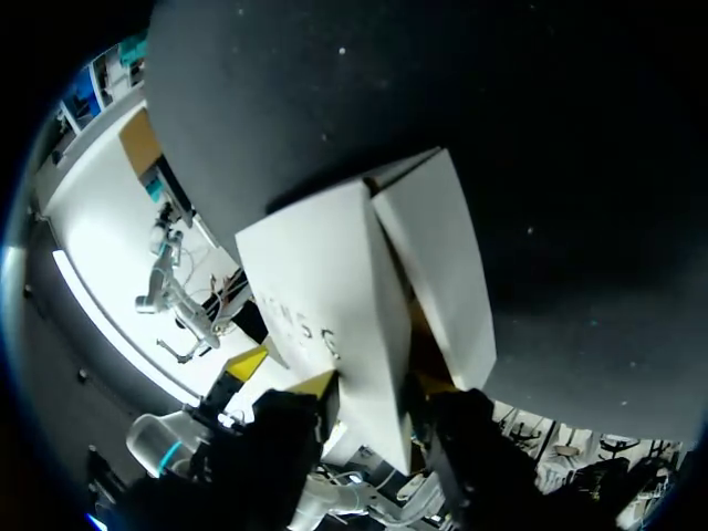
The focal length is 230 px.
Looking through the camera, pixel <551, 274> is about 7.3 cm away.
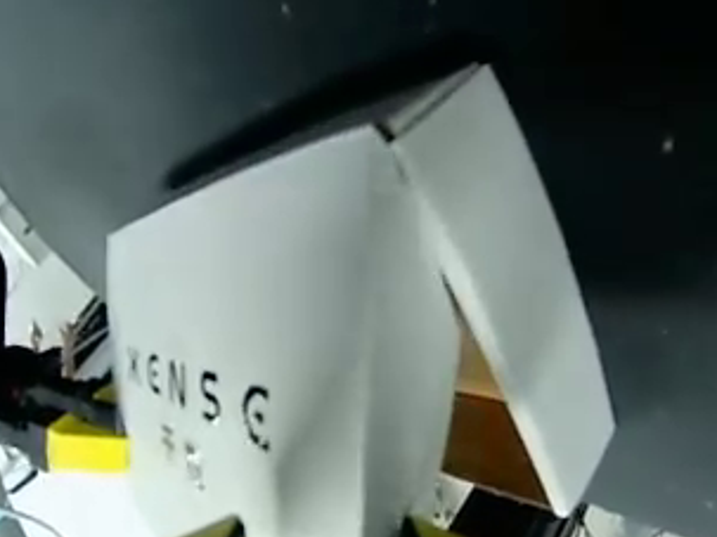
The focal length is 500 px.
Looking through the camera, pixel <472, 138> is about 9.7 cm away.
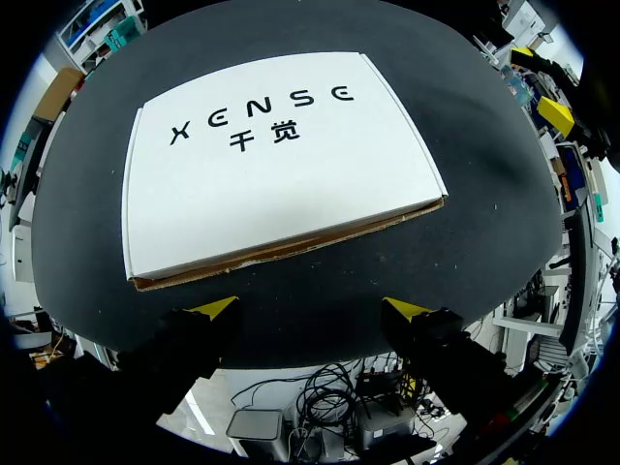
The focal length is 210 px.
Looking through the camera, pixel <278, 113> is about 10.4 cm away.
